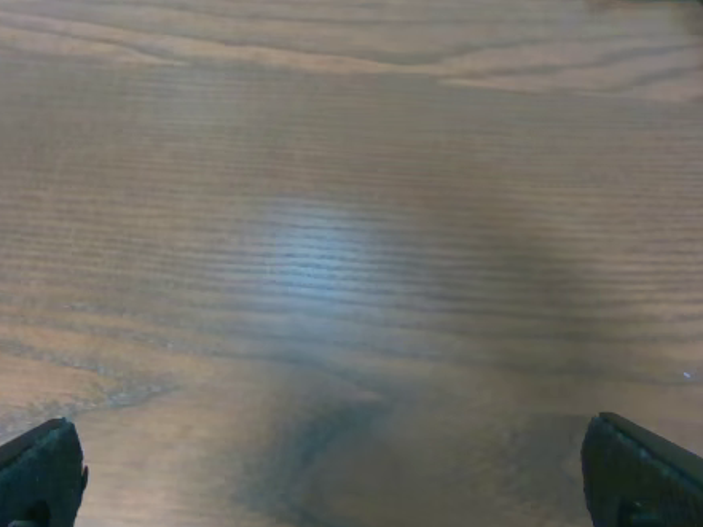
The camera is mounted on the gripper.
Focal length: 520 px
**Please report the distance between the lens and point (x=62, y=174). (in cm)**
About 23.4 cm

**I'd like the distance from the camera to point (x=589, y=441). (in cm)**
About 9.6 cm

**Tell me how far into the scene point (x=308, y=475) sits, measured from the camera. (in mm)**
About 176 mm

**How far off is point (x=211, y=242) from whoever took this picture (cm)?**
About 22.1 cm

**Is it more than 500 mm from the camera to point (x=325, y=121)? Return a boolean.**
False

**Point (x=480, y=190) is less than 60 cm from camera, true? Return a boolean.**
True

